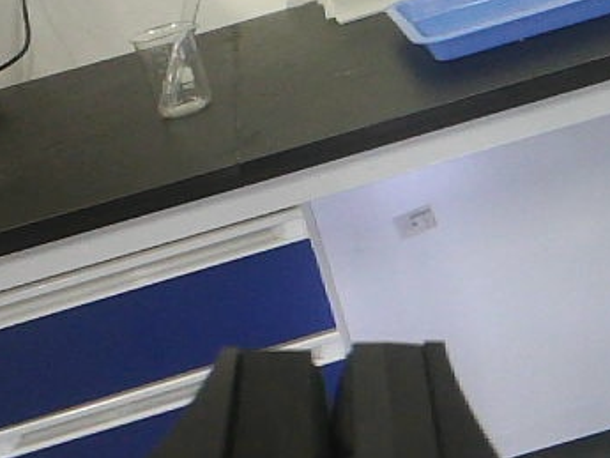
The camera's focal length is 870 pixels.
Which one's further back, the blue cabinet drawers at (x=138, y=328) or the spot at pixel (x=386, y=405)? Answer: The blue cabinet drawers at (x=138, y=328) lies farther out.
i need the depth for the spot at pixel (x=527, y=301)
Roughly is fine. Answer: Approximately 52 in.
The spot at pixel (x=586, y=61) closer than the spot at pixel (x=98, y=27)? Answer yes or no. Answer: Yes
Please tell me the depth of the spot at pixel (x=391, y=419) as seen from the camera. Roughly is fine. Answer: It's about 4 in away.
